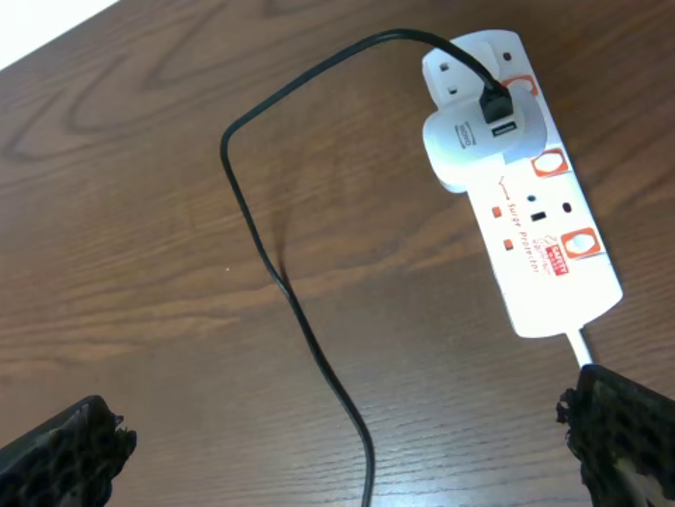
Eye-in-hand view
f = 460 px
For the white adapter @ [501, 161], give the up-or-down offset from the gripper's boresight in the wrist image. In centimeters, please. No need to be exact.
1cm up
What direction, left or right, puts the gripper in line with the white adapter?
right
